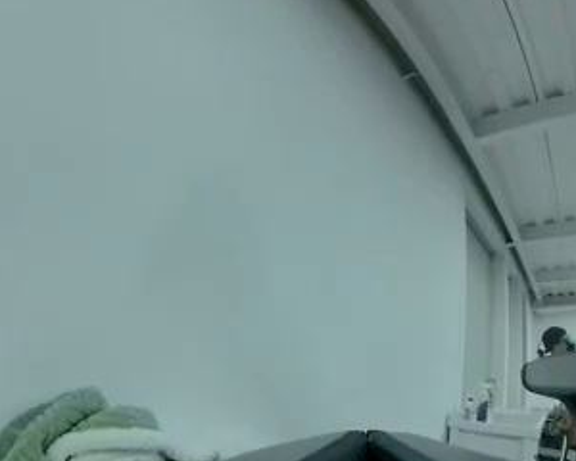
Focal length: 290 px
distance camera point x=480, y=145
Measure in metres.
1.88 metres
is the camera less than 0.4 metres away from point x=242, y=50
No
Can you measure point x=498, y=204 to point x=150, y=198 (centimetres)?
291 centimetres
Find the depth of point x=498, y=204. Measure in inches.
94 inches
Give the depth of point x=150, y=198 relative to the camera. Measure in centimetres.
62 centimetres
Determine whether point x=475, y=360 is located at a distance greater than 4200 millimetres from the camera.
No
